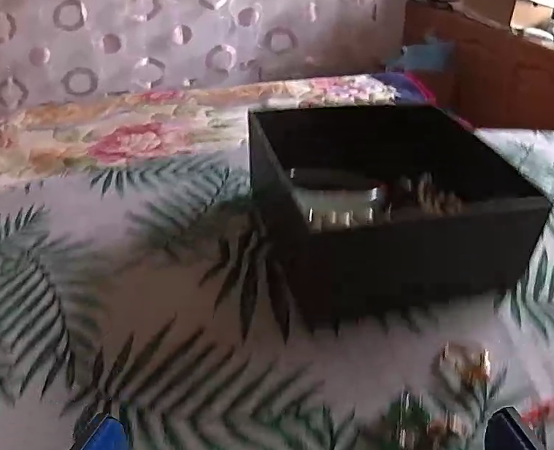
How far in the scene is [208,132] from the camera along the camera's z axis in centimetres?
111.1

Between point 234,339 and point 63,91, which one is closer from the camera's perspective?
point 234,339

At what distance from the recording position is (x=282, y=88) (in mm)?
1374

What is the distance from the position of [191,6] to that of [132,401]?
1988mm

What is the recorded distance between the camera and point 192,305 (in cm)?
21.2

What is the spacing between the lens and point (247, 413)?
16.2cm

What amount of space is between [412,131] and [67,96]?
1.96 metres

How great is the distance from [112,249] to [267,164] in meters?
0.10

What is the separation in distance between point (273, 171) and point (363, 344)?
0.09 metres

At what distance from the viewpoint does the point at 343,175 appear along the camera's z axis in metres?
0.29

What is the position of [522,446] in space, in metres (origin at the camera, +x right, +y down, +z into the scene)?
(0.053, 0.047, 0.078)

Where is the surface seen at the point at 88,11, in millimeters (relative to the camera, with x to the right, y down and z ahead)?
(-817, -951, 1677)

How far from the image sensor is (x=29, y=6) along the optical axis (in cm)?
156.9

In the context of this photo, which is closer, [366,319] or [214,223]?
[366,319]

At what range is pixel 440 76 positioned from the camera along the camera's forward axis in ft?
5.90

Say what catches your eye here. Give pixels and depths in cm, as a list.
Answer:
- black open box (401, 200): 24.2 cm
- bed (160, 376): 17.7 cm

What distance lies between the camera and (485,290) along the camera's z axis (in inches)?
8.43
